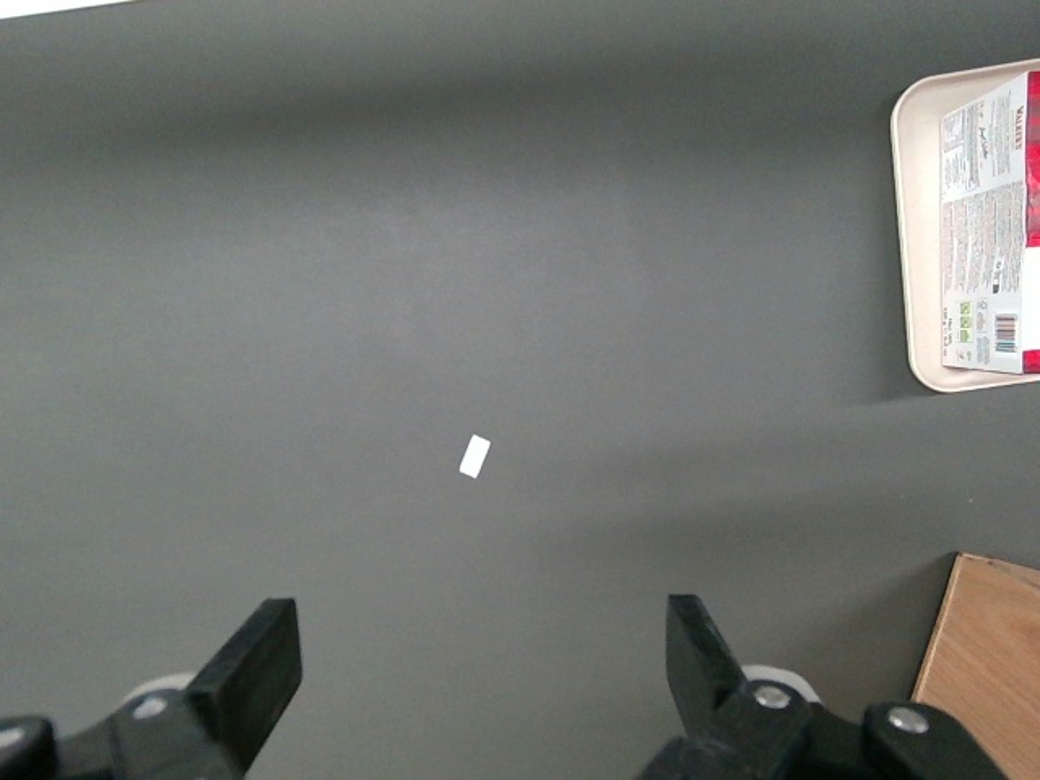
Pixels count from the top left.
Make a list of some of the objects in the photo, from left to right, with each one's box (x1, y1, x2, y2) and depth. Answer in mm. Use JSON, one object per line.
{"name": "small white rectangle", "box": [460, 436, 491, 479], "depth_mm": 579}
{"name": "white tray", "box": [890, 58, 1040, 393], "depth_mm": 523}
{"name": "white red box", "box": [939, 72, 1040, 374], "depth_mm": 470}

